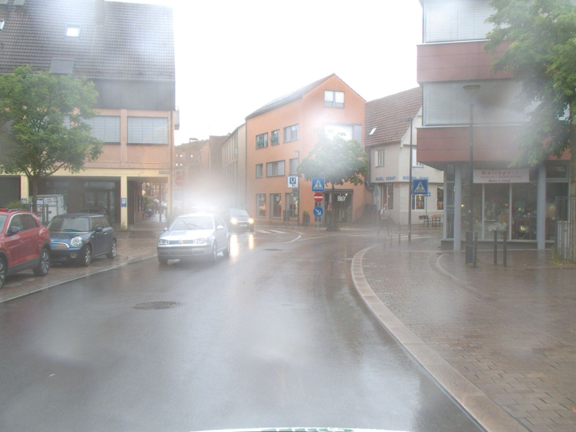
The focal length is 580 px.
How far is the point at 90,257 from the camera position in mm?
16478

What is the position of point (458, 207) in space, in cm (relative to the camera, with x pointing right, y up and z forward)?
(649, 31, 2230)

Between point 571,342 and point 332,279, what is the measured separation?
3073 cm

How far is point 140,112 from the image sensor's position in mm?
33993

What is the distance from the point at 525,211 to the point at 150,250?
14587 mm

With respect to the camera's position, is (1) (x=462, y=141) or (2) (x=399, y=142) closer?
(1) (x=462, y=141)

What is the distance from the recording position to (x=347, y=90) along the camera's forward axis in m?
50.8

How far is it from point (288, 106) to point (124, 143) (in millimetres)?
21207

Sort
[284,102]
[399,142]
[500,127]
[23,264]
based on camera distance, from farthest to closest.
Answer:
[284,102]
[399,142]
[500,127]
[23,264]

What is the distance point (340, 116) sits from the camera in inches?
1991

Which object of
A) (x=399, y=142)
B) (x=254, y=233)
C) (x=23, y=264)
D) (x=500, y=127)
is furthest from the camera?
(x=399, y=142)

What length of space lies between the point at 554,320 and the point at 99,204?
36077 mm

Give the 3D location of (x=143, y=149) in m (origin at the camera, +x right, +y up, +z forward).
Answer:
(-8.53, 3.72, 34.10)

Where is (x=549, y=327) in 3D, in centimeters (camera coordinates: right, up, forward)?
(347, -141, 779)

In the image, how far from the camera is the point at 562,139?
16.5 metres

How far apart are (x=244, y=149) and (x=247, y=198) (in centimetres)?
691

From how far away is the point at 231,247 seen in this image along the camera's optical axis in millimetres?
20269

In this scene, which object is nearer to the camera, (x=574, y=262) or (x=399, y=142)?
(x=574, y=262)

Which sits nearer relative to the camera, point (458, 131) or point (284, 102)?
point (458, 131)

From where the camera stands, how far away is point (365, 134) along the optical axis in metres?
55.2

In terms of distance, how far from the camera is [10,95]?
19.1m

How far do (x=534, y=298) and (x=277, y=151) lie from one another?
45.1 m

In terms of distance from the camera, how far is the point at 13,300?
10.7m
